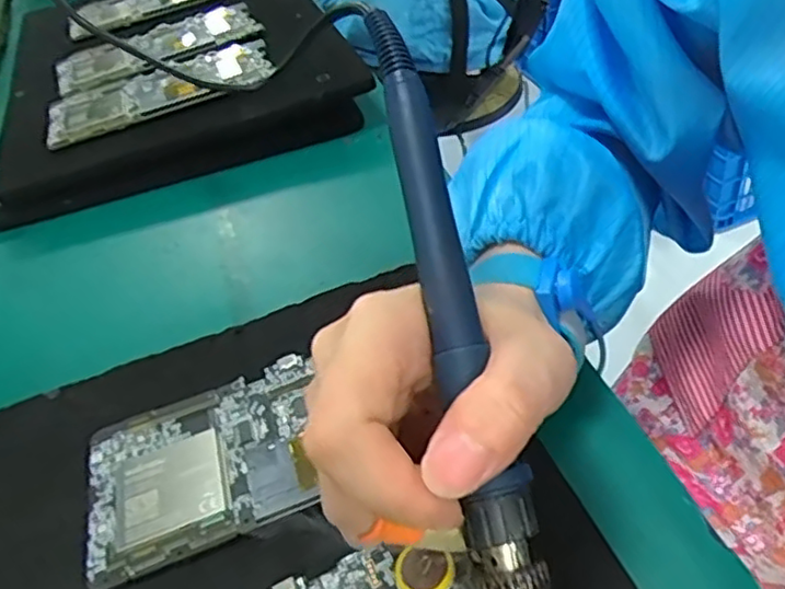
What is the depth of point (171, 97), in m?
0.48
